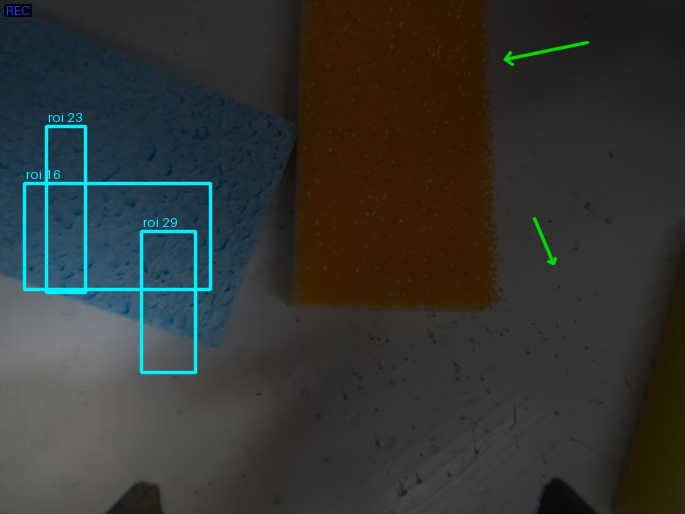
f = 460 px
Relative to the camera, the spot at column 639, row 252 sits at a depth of 0.191m.
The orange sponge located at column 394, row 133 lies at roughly 0.163m from the camera.
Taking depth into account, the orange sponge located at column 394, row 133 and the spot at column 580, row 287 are 0.095m apart.
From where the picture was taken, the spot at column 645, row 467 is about 0.168m away.
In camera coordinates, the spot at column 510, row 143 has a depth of 0.189m.
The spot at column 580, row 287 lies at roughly 0.185m from the camera.
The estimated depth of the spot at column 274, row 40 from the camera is 0.178m.
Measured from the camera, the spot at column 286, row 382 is 0.162m away.
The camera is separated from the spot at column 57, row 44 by 0.149m.
